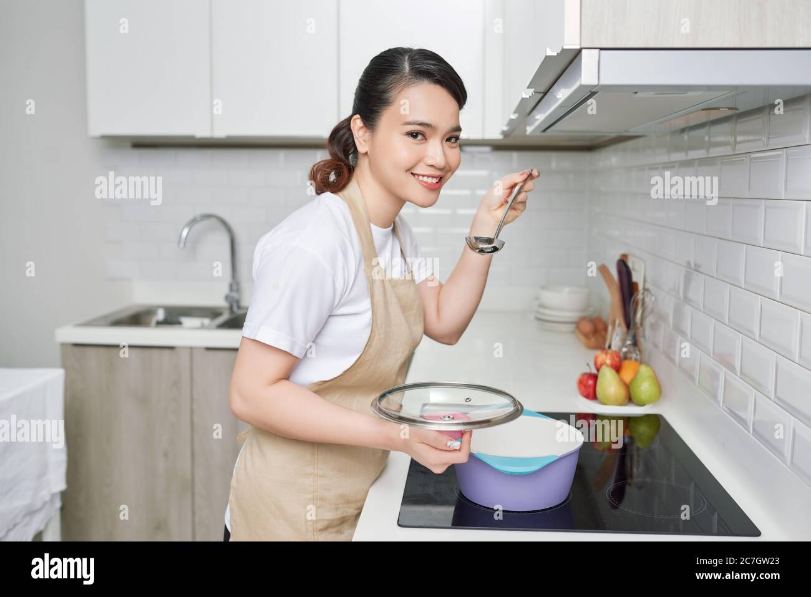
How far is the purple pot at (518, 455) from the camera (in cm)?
119.6
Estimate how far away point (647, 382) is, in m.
1.78
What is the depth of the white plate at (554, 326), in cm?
274.8
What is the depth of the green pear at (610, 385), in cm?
179.6
